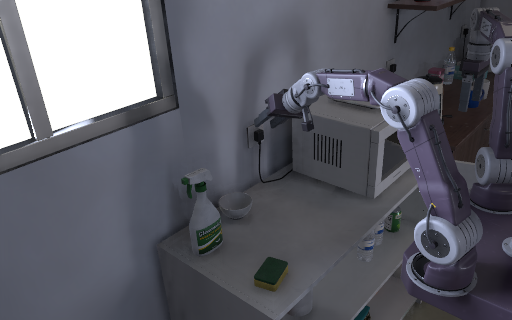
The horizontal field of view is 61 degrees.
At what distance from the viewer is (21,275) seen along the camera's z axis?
1071mm

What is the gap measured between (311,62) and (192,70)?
0.62 meters

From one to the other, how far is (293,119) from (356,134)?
0.868 ft

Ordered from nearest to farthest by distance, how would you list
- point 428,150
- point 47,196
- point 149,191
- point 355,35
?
point 428,150, point 47,196, point 149,191, point 355,35

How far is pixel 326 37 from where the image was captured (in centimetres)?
178.2

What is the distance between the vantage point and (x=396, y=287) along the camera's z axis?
2.11 meters

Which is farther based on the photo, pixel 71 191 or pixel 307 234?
pixel 307 234

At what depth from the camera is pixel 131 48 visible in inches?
46.69

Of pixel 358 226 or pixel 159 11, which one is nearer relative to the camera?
pixel 159 11

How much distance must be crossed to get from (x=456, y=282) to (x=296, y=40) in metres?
1.05

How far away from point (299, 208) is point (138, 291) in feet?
1.95

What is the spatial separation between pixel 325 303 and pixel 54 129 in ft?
3.54

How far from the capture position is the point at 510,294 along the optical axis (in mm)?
900

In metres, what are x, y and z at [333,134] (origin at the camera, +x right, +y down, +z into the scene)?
(0.271, -0.089, 1.521)

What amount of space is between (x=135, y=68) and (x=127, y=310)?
2.449ft

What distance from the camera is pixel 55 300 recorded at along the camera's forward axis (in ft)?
3.81

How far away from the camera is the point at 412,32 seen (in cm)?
238.9

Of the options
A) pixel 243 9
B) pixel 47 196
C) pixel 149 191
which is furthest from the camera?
pixel 243 9

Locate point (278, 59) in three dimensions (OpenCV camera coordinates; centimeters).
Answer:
(8.2, -36.7, 158.9)

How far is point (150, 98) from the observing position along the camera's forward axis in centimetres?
127.1

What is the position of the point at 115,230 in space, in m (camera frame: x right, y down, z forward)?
(-0.403, 0.202, 1.248)

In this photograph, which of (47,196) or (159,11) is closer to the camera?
(47,196)

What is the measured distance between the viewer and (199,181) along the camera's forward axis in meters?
1.22
